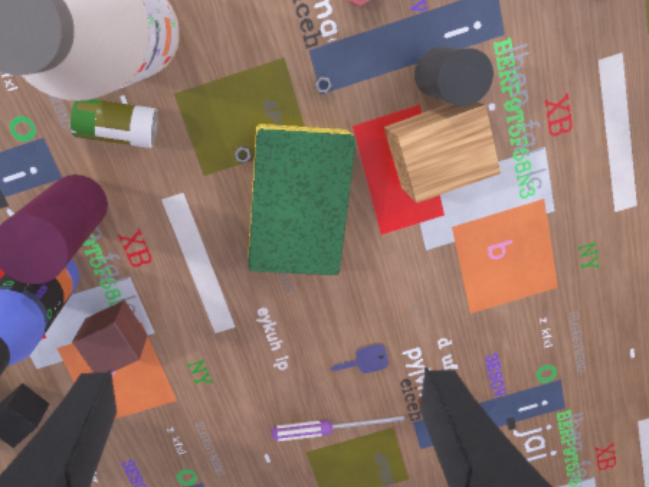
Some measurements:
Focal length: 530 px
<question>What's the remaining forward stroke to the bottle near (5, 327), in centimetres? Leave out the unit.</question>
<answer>14.1</answer>
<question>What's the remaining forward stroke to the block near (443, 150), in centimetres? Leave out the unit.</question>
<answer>21.5</answer>
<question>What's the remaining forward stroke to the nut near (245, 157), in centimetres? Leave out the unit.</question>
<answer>24.4</answer>
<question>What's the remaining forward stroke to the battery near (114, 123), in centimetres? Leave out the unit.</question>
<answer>21.8</answer>
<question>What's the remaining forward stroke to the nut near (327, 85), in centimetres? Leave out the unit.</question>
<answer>24.9</answer>
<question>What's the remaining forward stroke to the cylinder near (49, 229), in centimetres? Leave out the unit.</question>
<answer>15.3</answer>
